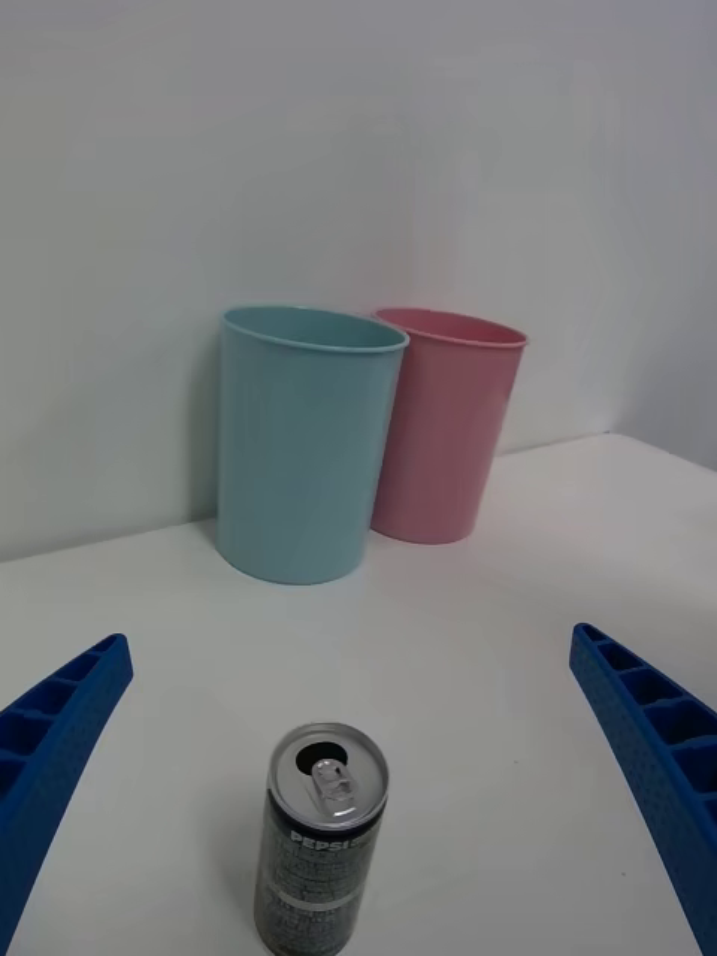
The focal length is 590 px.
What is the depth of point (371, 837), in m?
0.24
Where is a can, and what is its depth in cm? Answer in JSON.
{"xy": [324, 804], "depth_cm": 23.9}
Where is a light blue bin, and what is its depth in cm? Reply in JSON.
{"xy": [302, 420], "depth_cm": 46.9}
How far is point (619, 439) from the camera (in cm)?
104.8
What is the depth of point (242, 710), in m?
0.40
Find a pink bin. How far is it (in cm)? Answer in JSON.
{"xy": [454, 390], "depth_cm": 56.1}
